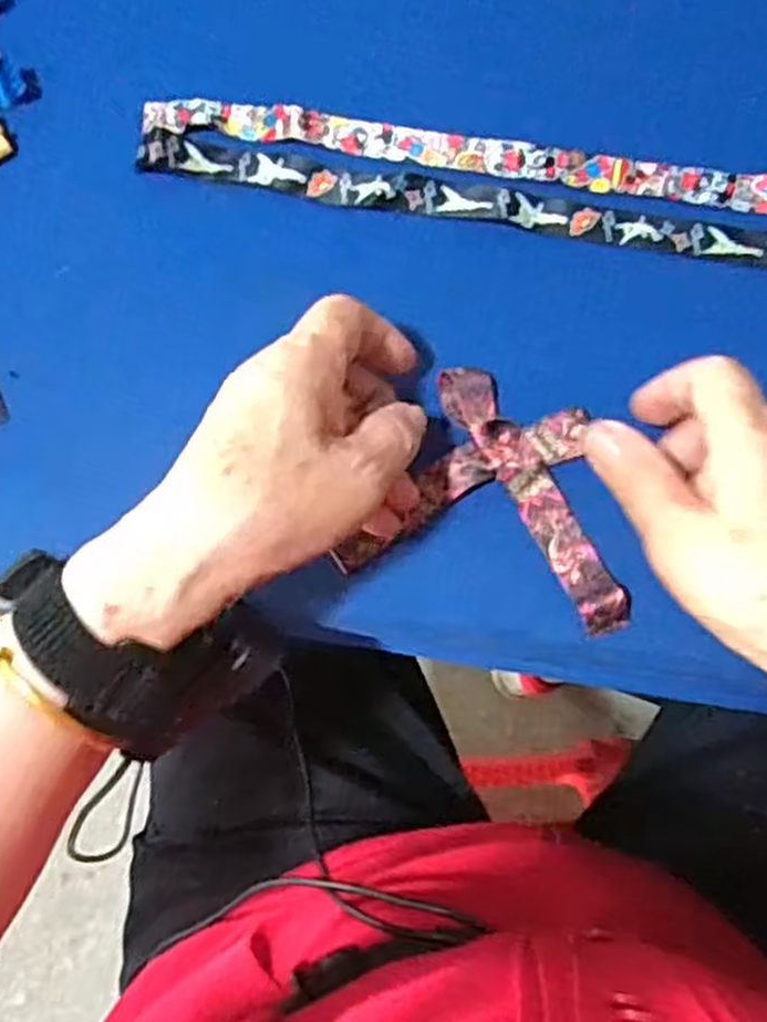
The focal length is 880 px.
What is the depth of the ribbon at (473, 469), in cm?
38.6
